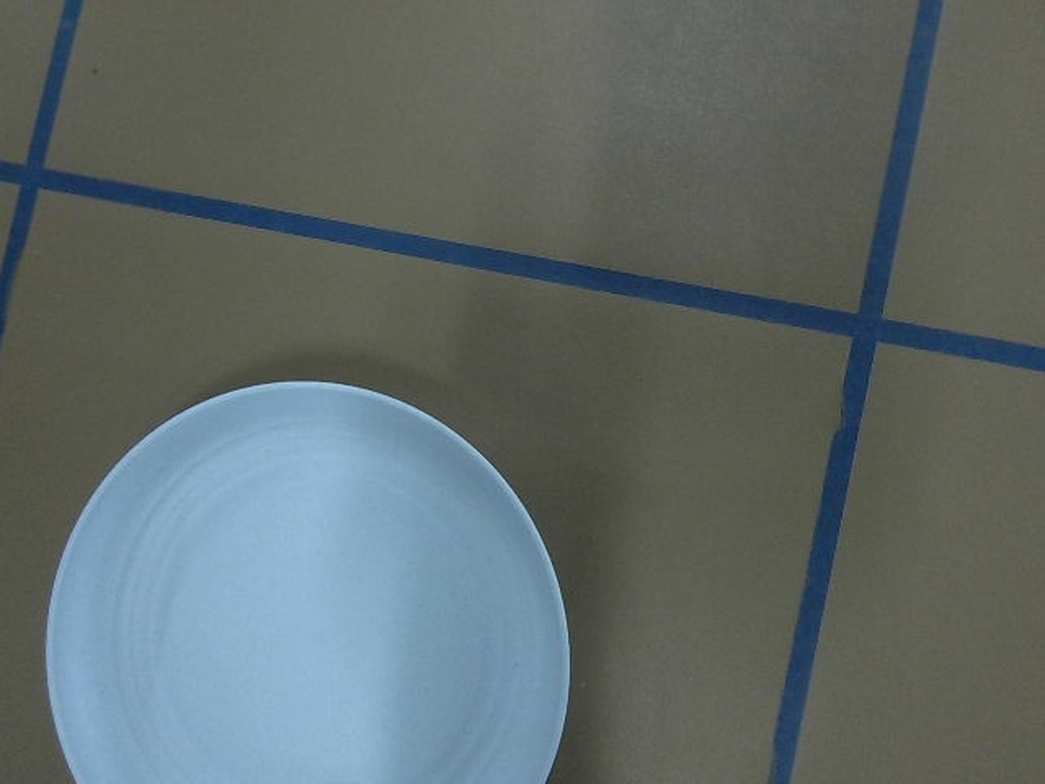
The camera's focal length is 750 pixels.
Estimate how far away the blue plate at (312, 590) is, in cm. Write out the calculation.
Actual size ≈ 22.2 cm
Edge pixels: (54, 583), (557, 583)
Size in pixels = 557 - 54 = 503 px
Depth = focal length × actual size / size in pixels = 750 × 22.2 / 503 = 33.1 cm
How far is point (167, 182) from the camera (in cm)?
36.1
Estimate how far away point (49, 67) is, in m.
0.37
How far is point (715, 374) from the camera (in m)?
0.33
